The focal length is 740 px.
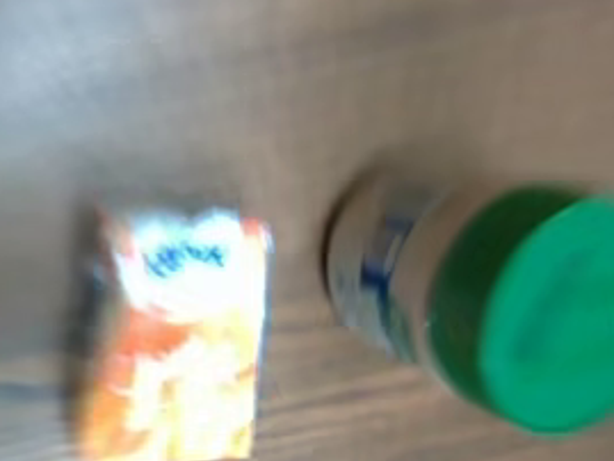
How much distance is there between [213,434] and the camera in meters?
0.227

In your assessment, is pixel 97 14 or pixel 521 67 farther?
pixel 521 67

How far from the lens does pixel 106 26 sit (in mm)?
220

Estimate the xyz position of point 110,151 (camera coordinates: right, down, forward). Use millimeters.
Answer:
(-60, -24, 226)

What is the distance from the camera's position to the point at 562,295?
0.205m

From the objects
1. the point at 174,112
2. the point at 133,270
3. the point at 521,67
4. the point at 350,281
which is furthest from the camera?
the point at 521,67

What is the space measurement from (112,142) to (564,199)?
131 mm

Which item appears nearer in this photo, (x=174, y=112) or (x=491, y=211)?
(x=491, y=211)

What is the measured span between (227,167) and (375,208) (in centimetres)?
5.3

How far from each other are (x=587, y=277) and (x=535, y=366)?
0.092 ft

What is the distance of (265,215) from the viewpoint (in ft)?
0.830

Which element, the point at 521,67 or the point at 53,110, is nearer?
the point at 53,110

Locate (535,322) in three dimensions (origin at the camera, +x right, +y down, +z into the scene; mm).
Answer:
(60, 25, 202)

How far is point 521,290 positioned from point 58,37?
0.147 metres

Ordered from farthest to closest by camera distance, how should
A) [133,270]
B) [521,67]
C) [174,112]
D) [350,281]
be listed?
[521,67] > [350,281] > [174,112] > [133,270]

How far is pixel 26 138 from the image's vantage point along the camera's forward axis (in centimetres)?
21.4

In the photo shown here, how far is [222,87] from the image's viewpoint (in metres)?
0.239

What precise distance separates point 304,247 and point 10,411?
0.369ft

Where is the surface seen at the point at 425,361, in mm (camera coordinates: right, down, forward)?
(34, 39, 220)

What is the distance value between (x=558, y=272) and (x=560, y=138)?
118 millimetres

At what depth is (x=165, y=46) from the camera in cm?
22.9

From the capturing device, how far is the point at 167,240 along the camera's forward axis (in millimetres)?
212

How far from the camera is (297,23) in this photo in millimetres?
247
